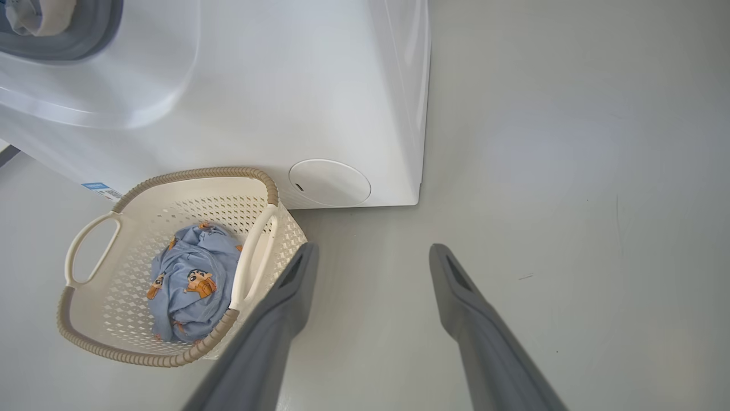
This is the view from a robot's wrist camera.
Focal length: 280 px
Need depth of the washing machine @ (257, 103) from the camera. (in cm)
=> About 25.7 cm.
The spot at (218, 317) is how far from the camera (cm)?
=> It's roughly 37.5 cm from the lens.
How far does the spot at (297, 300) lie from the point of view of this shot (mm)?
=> It's 73 mm away.
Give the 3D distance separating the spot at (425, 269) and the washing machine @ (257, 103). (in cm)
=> I'd say 26.7 cm.
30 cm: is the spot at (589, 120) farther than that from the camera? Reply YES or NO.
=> YES
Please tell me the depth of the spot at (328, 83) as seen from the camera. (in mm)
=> It's 229 mm away.
